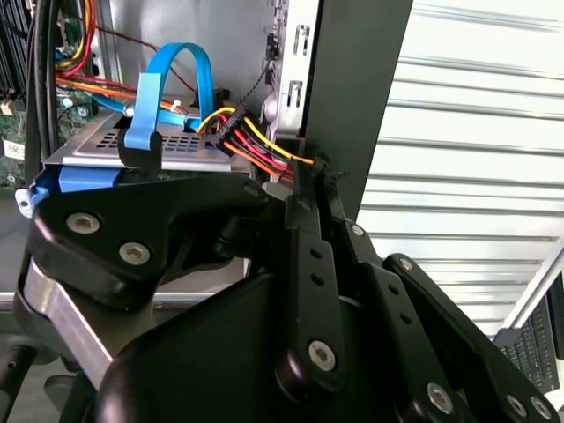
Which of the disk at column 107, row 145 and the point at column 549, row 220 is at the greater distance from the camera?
point at column 549, row 220
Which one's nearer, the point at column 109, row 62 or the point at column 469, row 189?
point at column 109, row 62
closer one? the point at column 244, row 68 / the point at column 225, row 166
point at column 225, row 166
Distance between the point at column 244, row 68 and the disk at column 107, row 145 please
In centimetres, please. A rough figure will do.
15
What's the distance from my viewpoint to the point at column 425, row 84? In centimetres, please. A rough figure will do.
33
